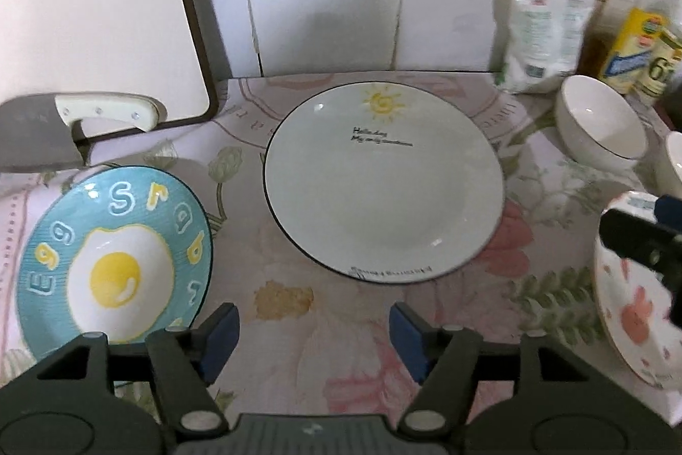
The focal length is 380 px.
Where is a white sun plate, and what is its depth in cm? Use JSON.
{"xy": [382, 181], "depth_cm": 31.7}
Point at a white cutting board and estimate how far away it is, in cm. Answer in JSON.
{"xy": [66, 13], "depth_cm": 24.6}
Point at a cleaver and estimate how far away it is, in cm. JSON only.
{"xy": [66, 130], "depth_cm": 32.7}
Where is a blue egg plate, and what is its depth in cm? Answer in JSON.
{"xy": [112, 259], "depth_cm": 30.0}
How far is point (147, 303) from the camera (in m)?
0.281
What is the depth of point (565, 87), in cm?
30.8
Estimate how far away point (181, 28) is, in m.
0.285
